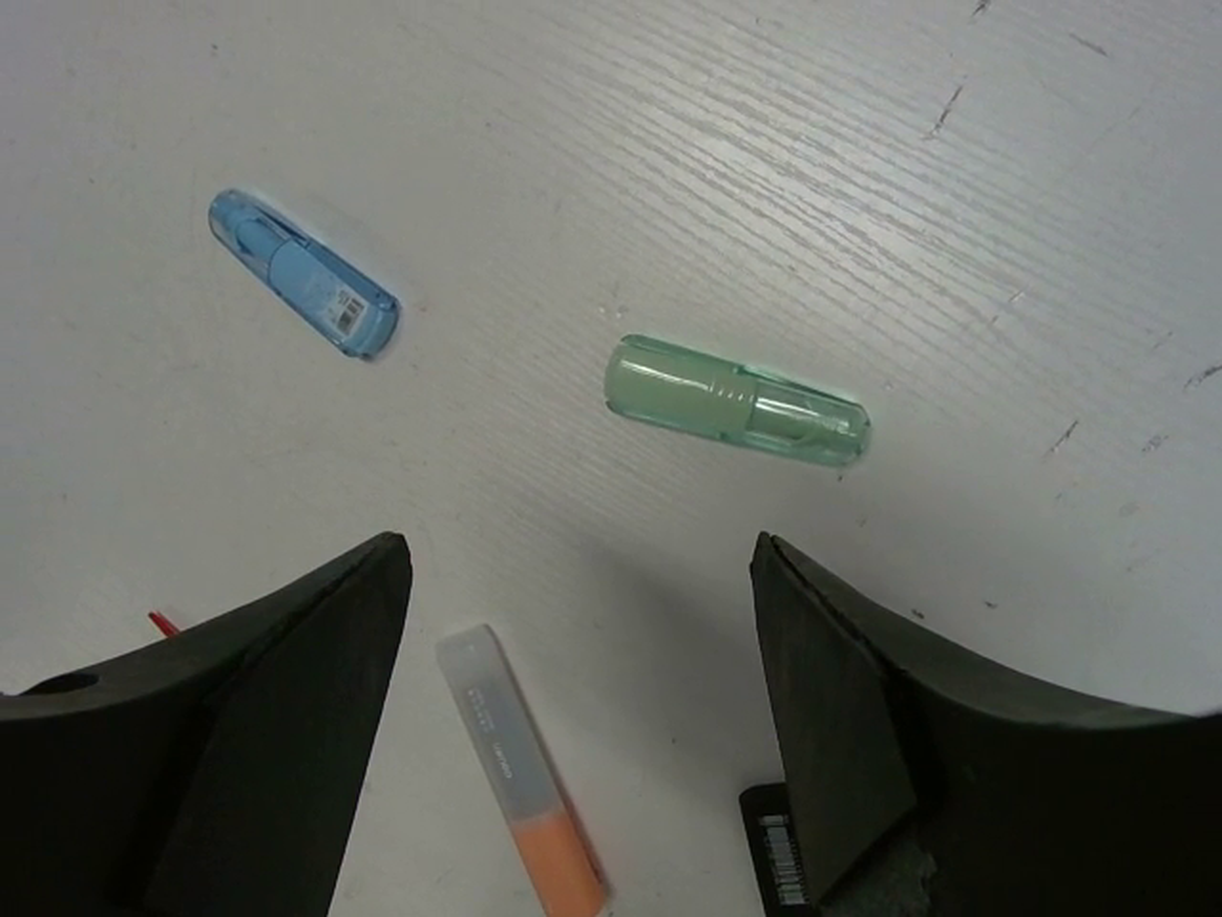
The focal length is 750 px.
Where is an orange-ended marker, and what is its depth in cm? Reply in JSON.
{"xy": [562, 874], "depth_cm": 27.7}
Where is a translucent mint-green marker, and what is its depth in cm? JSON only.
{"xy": [659, 383], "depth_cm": 24.2}
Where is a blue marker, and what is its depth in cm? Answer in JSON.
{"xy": [346, 306], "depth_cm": 26.8}
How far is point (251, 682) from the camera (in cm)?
8.4
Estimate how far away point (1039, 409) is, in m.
0.22
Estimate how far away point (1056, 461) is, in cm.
22.5
